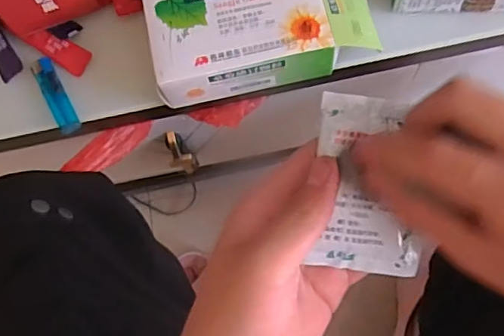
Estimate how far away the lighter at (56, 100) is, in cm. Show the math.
Opposite edges: (38, 59), (73, 132)
Real span ≈ 7.6 cm
Apparent span = √((73 − 38)² + (132 − 59)²) = 81 px
Focal length ≈ 540 px
Depth = focal length × real span / apparent span = 540 × 7.6 / 81 = 50.7 cm
